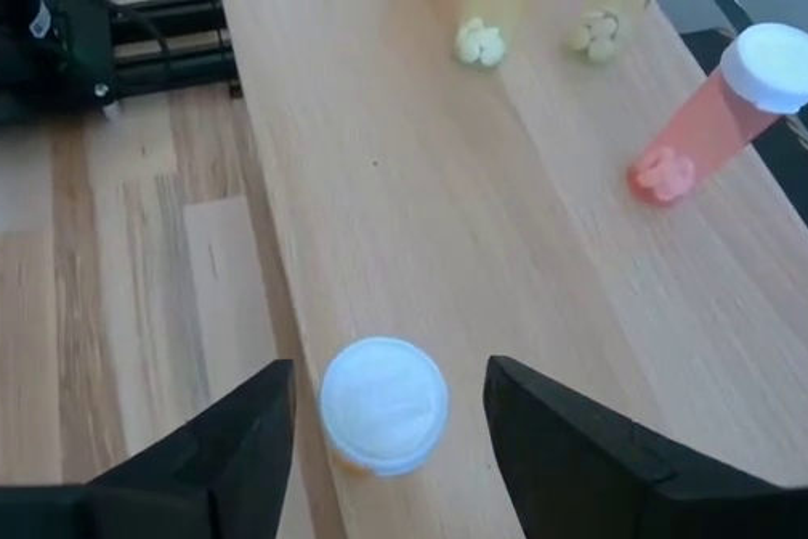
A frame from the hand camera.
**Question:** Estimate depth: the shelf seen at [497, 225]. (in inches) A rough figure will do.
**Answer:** 8 in

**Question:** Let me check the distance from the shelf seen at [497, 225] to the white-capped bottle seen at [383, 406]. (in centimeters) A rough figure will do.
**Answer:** 11 cm

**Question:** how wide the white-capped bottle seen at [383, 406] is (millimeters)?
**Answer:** 26 mm

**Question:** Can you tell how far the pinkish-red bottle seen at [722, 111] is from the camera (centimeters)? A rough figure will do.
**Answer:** 16 cm

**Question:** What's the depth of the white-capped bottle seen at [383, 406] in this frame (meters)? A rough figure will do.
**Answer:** 0.10 m

